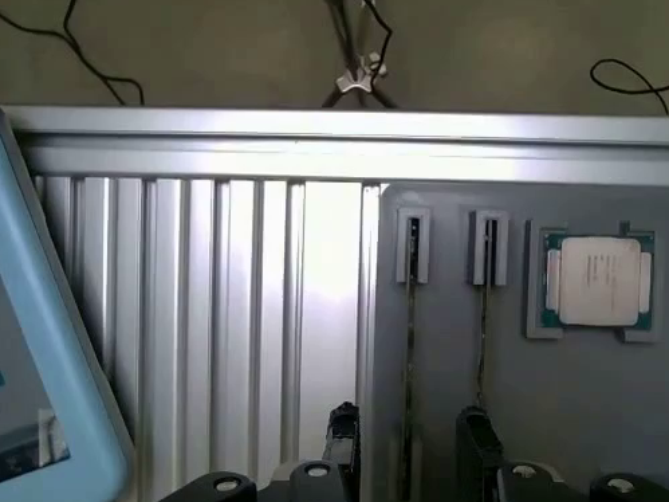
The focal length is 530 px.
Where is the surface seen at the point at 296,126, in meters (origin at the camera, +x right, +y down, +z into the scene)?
(-0.019, -0.065, 0.280)

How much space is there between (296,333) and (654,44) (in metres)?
1.18

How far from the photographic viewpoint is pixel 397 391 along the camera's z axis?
0.867ft

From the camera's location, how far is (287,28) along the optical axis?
3.805ft

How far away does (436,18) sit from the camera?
1136 millimetres

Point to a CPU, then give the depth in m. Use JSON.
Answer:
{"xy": [599, 278], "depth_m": 0.242}

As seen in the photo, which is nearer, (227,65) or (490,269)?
(490,269)

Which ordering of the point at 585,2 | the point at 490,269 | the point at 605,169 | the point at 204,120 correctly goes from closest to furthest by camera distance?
the point at 490,269
the point at 605,169
the point at 204,120
the point at 585,2

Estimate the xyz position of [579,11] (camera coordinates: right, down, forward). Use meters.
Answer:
(0.524, -0.512, 1.108)

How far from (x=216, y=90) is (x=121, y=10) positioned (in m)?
0.28

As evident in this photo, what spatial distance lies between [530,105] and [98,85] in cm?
94.1

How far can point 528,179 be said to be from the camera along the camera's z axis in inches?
10.45

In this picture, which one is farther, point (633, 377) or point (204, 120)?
point (204, 120)

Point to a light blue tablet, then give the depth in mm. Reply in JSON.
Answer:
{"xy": [4, 342], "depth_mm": 255}

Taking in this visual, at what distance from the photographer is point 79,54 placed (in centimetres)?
120.0

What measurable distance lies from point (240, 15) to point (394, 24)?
33.5 cm

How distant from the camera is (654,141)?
260 mm

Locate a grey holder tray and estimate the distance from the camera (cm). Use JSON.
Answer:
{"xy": [526, 384], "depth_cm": 25.8}

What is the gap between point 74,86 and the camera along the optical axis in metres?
1.20

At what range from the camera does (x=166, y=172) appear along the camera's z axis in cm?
28.6
